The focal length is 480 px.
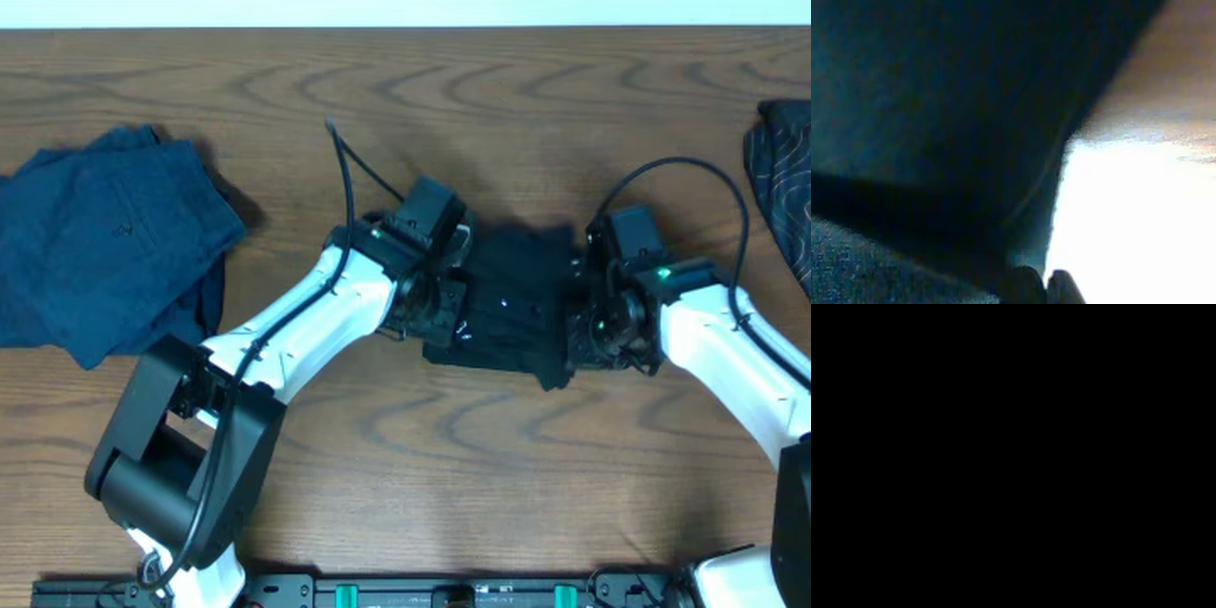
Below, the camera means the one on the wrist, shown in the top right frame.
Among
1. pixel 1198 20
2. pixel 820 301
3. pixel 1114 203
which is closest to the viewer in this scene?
pixel 1198 20

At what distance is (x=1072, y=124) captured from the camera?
0.390ft

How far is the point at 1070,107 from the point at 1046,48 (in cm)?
1.6

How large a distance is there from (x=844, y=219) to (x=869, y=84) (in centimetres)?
4.2

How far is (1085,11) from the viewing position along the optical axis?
10.8 centimetres

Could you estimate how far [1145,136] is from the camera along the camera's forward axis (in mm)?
117

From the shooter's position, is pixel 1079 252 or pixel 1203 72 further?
pixel 1079 252

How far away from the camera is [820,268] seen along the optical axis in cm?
14.6

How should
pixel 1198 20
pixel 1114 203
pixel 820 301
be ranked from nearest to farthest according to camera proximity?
1. pixel 1198 20
2. pixel 1114 203
3. pixel 820 301

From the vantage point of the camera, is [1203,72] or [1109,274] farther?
[1109,274]

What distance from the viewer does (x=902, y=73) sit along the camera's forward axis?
0.399 ft

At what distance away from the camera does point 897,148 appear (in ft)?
0.426

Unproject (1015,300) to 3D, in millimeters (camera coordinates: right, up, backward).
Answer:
(1, -24, -80)

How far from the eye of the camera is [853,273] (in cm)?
14.4

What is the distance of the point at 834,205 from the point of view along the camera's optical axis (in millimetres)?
140

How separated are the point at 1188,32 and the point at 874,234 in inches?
3.92

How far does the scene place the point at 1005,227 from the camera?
0.134m

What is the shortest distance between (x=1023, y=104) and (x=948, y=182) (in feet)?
0.100

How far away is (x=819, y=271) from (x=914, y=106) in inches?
2.38

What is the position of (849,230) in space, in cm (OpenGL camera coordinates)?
(-4.6, -2.2, -14.1)

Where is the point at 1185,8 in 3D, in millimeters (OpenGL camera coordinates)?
(38, 32, -104)

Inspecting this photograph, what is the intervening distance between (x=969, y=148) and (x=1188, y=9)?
63mm

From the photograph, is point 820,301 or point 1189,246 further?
point 820,301
